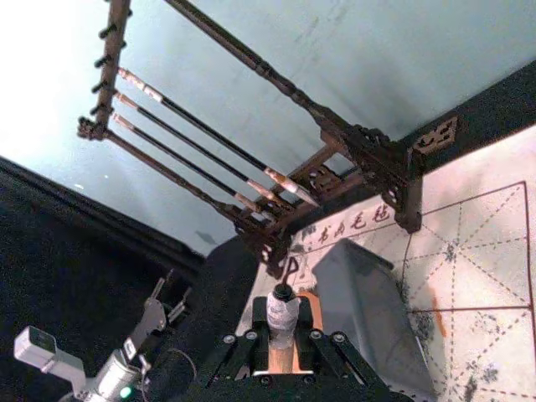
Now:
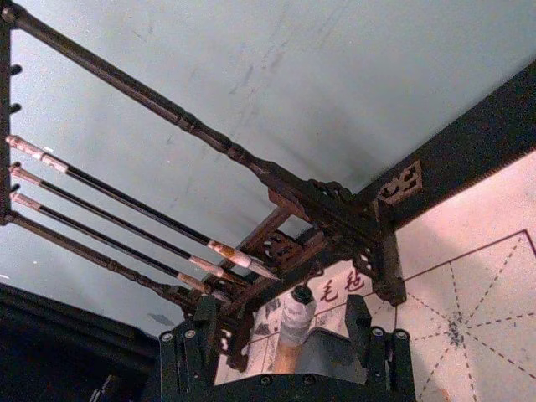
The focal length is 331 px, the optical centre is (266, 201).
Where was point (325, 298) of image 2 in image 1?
[354, 226]
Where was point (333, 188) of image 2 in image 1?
[375, 134]
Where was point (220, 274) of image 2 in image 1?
[271, 196]
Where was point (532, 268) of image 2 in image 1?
[520, 210]
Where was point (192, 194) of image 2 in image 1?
[249, 129]
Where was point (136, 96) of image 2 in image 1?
[225, 45]
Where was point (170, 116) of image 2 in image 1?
[250, 63]
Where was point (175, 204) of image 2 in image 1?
[233, 136]
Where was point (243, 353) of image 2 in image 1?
[280, 265]
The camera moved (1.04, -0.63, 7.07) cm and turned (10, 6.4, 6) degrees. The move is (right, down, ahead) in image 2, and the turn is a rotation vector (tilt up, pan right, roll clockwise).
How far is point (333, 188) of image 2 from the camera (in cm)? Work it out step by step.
In image 1: (375, 134)
Lens distortion: small
With the camera's turn undone = (375, 134) rotated by (-10, -6.4, -6) degrees = (329, 185)
Disparity in x = 329 - 333 = -4 px, too small to triangulate
Estimated depth ≈ 28.9 cm
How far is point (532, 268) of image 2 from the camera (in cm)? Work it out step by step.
In image 1: (520, 210)
Lens distortion: small
With the camera's turn undone = (520, 210) rotated by (-10, -6.4, -6) degrees = (471, 242)
Disparity in x = 471 - 532 = -61 px
Pixels from centre = 471 - 266 = 205 px
Depth = (focal length * move right - pixels from centre * move ahead) / disparity = (331 * 1.04 - 205 * 7.07) / (-61) = (344.24 - 1449.35) / (-61) = -1105.11 / (-61) = 18.1 cm
